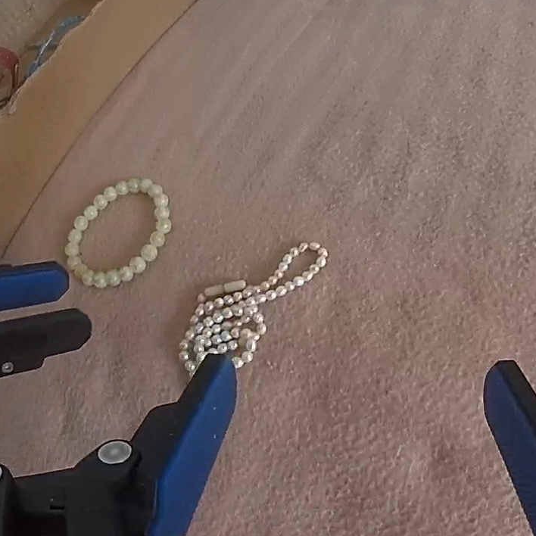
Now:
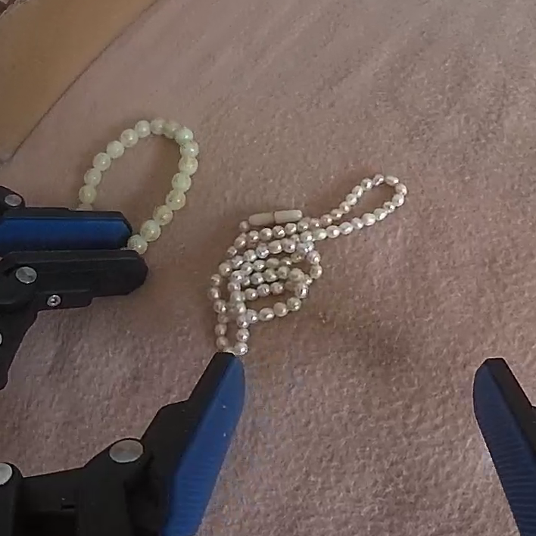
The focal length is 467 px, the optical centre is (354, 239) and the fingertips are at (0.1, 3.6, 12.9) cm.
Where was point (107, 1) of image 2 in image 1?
[66, 109]
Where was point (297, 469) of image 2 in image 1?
[265, 486]
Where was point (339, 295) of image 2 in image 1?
[282, 345]
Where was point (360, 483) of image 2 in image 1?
[316, 492]
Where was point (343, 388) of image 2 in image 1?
[293, 419]
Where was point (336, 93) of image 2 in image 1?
[265, 174]
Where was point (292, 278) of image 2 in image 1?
[243, 336]
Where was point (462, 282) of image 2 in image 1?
[379, 322]
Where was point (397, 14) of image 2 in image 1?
[314, 89]
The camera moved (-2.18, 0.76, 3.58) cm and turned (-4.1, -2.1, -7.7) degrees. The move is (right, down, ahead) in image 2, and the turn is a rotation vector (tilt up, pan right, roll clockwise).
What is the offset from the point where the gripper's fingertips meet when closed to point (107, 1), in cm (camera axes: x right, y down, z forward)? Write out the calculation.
Match in image 1: (66, 109)
Lens distortion: too large to triangulate
Estimated depth ≈ 19.2 cm
Right of the camera ≈ -12.6 cm
Down from the camera ≈ -12.2 cm
From the fingertips = (right, down, depth) - fingertips = (-12.6, -12.2, 19.2) - (0.1, 3.6, 12.9) = (-12.7, -15.8, 6.3) cm
If I closed now, would that point be between the fingertips? no
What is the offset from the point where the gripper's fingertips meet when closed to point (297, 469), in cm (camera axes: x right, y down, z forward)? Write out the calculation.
Match in image 1: (265, 486)
Lens distortion: too large to triangulate
Estimated depth ≈ 12.6 cm
Right of the camera ≈ -1.7 cm
Down from the camera ≈ 6.8 cm
From the fingertips = (right, down, depth) - fingertips = (-1.7, 6.8, 12.6) - (0.1, 3.6, 12.9) = (-1.8, 3.2, -0.3) cm
If I closed now, would that point be between the fingertips? no
